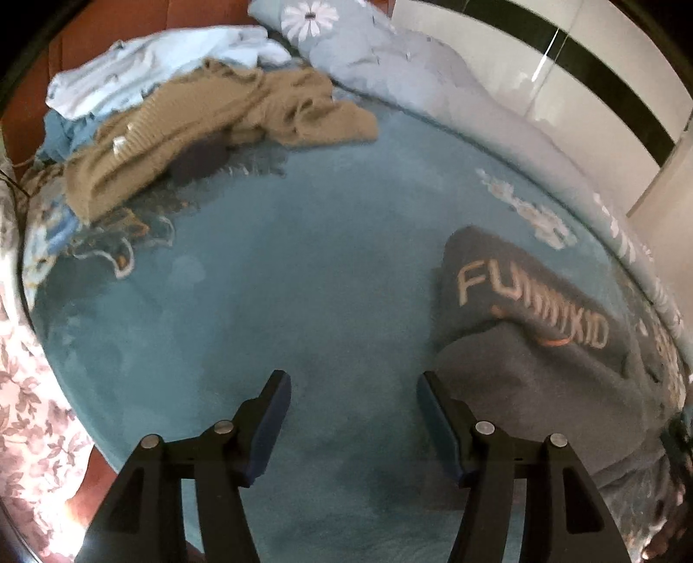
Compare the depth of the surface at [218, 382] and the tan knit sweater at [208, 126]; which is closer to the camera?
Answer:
the surface at [218, 382]
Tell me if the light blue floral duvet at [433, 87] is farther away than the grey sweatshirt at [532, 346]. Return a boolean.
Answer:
true
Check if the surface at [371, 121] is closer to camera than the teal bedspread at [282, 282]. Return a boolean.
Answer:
false
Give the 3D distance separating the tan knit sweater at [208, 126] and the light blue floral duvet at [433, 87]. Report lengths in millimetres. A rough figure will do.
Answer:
560 millimeters
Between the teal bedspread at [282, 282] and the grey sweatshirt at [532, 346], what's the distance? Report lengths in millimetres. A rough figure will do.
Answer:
151 millimeters
